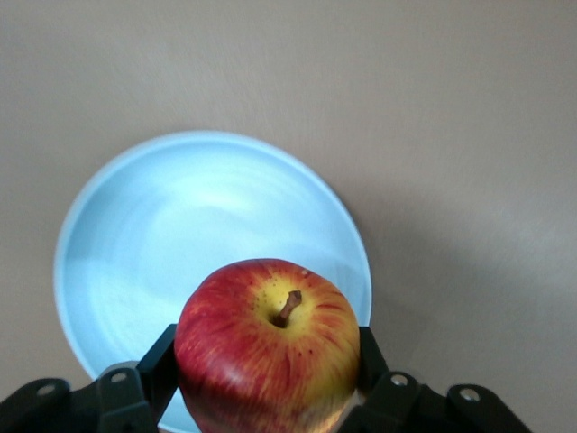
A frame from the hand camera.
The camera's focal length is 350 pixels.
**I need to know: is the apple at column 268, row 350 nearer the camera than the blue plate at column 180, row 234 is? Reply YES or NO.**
YES.

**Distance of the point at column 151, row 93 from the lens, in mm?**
Approx. 220mm.

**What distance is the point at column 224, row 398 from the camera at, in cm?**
Approx. 10.9cm.

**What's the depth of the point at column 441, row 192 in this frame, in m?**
Approx. 0.219m.

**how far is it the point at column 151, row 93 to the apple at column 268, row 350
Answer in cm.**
Approx. 18.1cm.

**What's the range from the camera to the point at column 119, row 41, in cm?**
Approx. 21.7cm.

